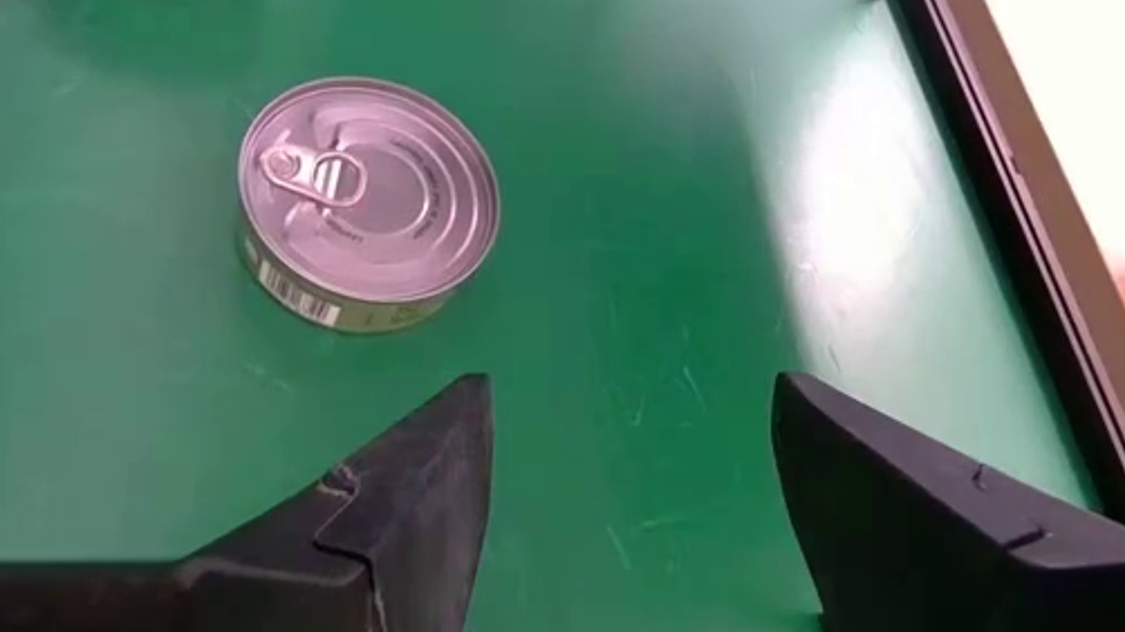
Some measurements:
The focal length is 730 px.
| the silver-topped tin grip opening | 8.3 cm |
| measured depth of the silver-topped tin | 23.9 cm |
